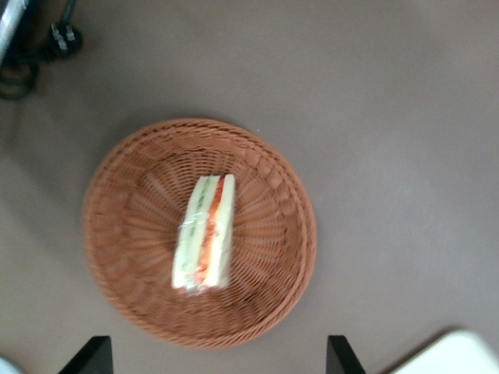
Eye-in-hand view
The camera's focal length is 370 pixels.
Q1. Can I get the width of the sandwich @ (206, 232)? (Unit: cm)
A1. 6

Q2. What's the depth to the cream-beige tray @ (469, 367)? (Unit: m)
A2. 0.52

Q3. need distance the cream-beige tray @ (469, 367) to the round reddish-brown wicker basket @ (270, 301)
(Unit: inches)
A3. 12

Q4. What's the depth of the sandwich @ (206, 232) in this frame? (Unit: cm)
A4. 41

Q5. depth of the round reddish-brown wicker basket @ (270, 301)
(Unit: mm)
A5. 480

